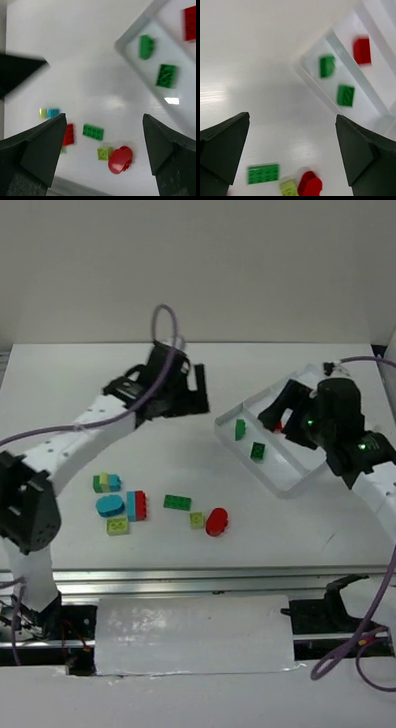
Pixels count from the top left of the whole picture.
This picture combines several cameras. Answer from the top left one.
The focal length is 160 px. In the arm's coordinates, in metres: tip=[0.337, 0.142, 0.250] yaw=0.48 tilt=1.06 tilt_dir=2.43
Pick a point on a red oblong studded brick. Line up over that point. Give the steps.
Red oblong studded brick: at (192, 22)
Spot straight below the gripper: (168, 112)
Offset right in the picture ≈ 0.056 m
Offset up in the picture ≈ 0.170 m
Picture right, in the arm's axes = (cos(yaw), sin(yaw)) = (cos(0.48), sin(0.48)) = (0.887, 0.462)
Picture up, in the arm's axes = (-sin(yaw), cos(yaw)) = (-0.462, 0.887)
Move = offset right × picture right + offset up × picture up = 0.056 × (0.887, 0.462) + 0.170 × (-0.462, 0.887) = (-0.029, 0.177) m
Target = tip + move = (0.337, 0.142) + (-0.029, 0.177) = (0.308, 0.319) m
Distance to move = √((-0.029)² + 0.177²) = 0.179 m
Lined up to begin with (within 0.02 m)? 0.179 ≥ 0.02, so no
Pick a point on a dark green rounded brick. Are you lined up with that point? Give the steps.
Dark green rounded brick: at (146, 46)
Spot straight below the gripper: (168, 112)
Offset right in the picture ≈ -0.033 m
Offset up in the picture ≈ 0.141 m
Picture right, in the arm's axes = (cos(yaw), sin(yaw)) = (cos(0.48), sin(0.48)) = (0.887, 0.462)
Picture up, in the arm's axes = (-sin(yaw), cos(yaw)) = (-0.462, 0.887)
Move = offset right × picture right + offset up × picture up = -0.033 × (0.887, 0.462) + 0.141 × (-0.462, 0.887) = (-0.094, 0.110) m
Target = tip + move = (0.337, 0.142) + (-0.094, 0.110) = (0.243, 0.252) m
Distance to move = √((-0.094)² + 0.110²) = 0.145 m
Lined up (within 0.02 m)? 0.145 ≥ 0.02, so no
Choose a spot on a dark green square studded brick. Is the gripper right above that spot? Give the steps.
Dark green square studded brick: at (166, 75)
Spot straight below the gripper: (168, 112)
Offset right in the picture ≈ 0.004 m
Offset up in the picture ≈ 0.075 m
Picture right, in the arm's axes = (cos(yaw), sin(yaw)) = (cos(0.48), sin(0.48)) = (0.887, 0.462)
Picture up, in the arm's axes = (-sin(yaw), cos(yaw)) = (-0.462, 0.887)
Move = offset right × picture right + offset up × picture up = 0.004 × (0.887, 0.462) + 0.075 × (-0.462, 0.887) = (-0.031, 0.068) m
Target = tip + move = (0.337, 0.142) + (-0.031, 0.068) = (0.306, 0.210) m
Distance to move = √((-0.031)² + 0.068²) = 0.075 m
Lined up (within 0.02 m)? 0.075 ≥ 0.02, so no
